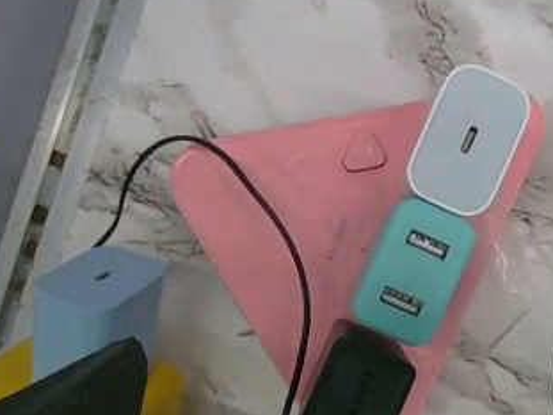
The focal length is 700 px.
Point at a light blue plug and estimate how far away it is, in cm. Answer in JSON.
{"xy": [100, 298], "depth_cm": 21.0}
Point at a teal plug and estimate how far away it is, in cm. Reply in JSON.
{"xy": [424, 248], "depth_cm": 20.4}
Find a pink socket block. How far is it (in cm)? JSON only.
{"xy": [329, 173], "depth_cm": 24.3}
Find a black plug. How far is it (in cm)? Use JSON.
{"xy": [365, 382], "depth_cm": 20.0}
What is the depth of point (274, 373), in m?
0.29
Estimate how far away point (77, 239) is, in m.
0.30
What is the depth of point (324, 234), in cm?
24.4
